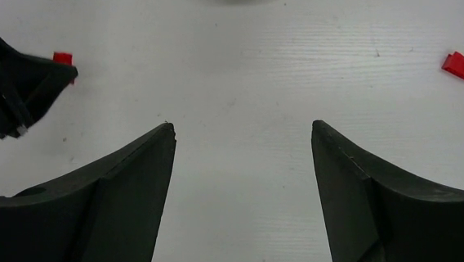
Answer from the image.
Left or right: where is the small red lego at (457, 64) relative to the jaws?
right
What depth does the camera see the small red lego at (457, 64) at, in cm? Just the number.
34.8
